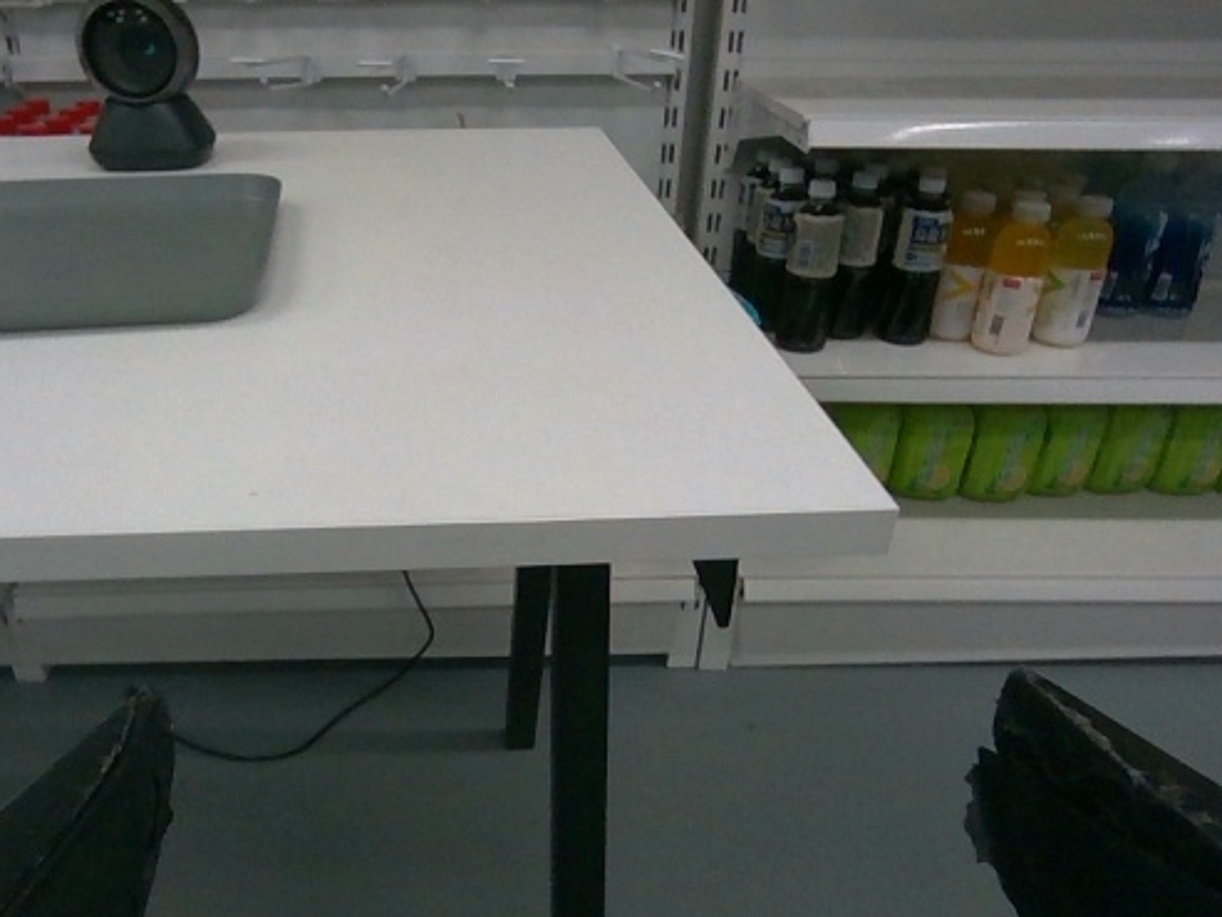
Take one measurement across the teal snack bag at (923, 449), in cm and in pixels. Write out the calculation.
Physical span: about 9.7 cm
Edges: (899, 444), (964, 458)
Apparent span = sqrt((964 - 899)^2 + (458 - 444)^2) = 66 px
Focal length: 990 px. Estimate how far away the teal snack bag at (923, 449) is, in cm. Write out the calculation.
Depth = focal length * physical span / apparent span = 990 * 9.7 / 66 = 145.5 cm
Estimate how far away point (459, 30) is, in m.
1.336
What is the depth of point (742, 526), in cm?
36.7
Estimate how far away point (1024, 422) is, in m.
1.378
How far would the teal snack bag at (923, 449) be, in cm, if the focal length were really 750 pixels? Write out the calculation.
Depth = focal length * physical span / apparent span = 750 * 9.7 / 66 = 110.2 cm
